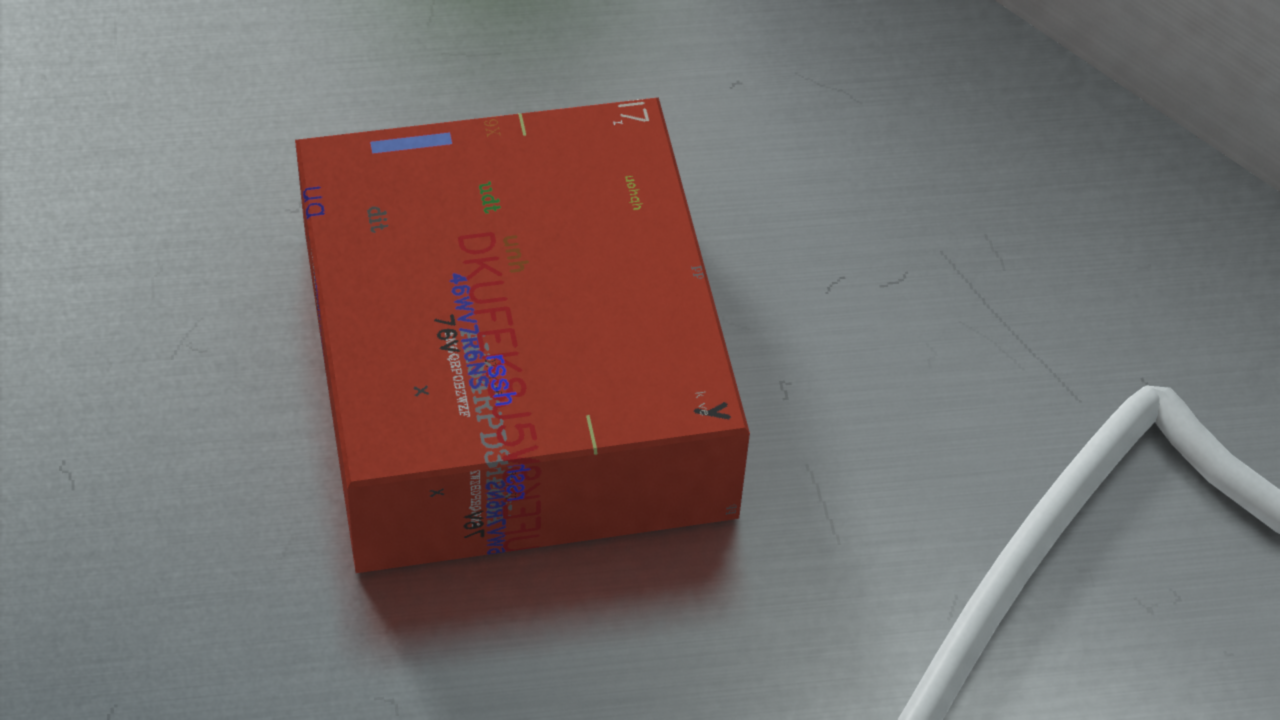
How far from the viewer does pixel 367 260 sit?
0.457m

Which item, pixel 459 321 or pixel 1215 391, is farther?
pixel 1215 391

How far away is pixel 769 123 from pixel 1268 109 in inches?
4.01

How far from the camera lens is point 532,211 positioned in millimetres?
466

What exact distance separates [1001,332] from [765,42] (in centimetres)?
9.0

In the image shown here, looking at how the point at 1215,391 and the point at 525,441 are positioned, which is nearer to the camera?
the point at 525,441

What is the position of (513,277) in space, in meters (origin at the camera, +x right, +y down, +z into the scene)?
(-0.023, -0.015, 0.456)

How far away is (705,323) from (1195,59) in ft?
0.428

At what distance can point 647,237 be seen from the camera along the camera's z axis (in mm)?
463

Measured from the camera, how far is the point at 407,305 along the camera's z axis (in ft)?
1.481

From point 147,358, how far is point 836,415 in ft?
0.436

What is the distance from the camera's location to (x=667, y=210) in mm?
468

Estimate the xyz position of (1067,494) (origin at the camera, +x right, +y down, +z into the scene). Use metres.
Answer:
(0.079, 0.025, 0.458)

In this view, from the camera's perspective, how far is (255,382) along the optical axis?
0.475m

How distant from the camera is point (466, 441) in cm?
43.3

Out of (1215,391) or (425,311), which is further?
(1215,391)

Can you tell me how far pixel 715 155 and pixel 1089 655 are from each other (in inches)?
5.31

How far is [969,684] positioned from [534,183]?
0.124 m

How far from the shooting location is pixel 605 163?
0.474m

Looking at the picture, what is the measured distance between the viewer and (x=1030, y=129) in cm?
52.3

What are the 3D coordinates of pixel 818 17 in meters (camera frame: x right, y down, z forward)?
(0.039, -0.075, 0.541)
